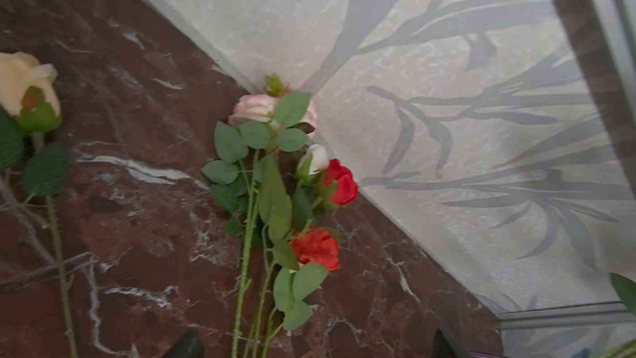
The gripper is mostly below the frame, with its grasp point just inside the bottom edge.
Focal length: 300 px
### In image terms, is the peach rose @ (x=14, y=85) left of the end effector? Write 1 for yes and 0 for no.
1

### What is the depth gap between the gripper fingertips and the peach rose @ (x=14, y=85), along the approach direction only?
17.4 cm

